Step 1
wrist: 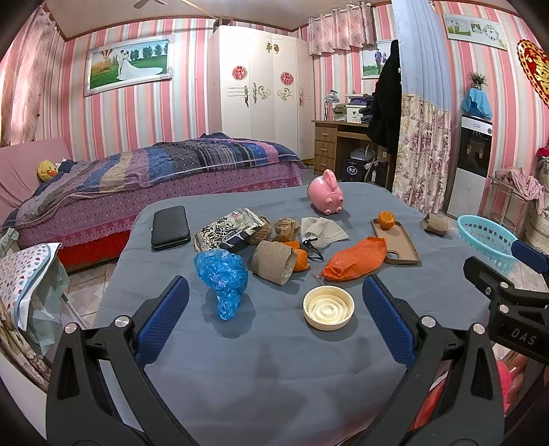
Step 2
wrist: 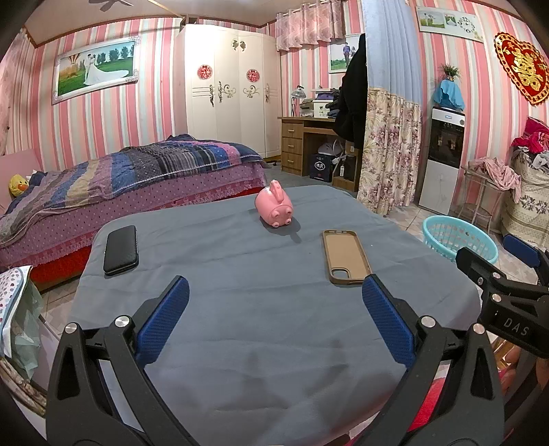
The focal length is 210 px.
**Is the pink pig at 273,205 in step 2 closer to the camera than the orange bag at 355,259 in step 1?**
Nope.

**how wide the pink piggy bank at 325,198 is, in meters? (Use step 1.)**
0.076

